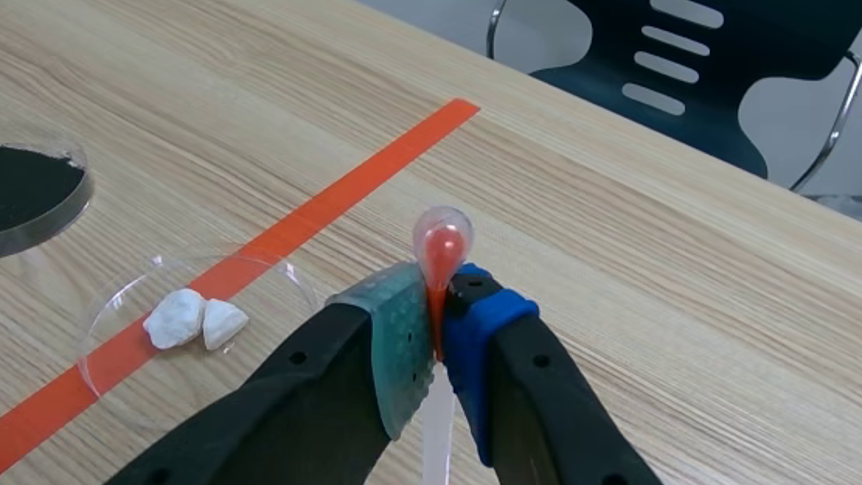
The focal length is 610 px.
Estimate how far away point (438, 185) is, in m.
0.343
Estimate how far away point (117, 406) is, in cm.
22.7
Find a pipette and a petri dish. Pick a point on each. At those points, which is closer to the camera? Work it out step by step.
Pipette: pixel (443, 232), depth ~ 11.8 cm
Petri dish: pixel (180, 380), depth ~ 23.9 cm
Comparison: 11.8 < 23.9
Answer: pipette
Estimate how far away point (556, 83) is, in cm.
98.8
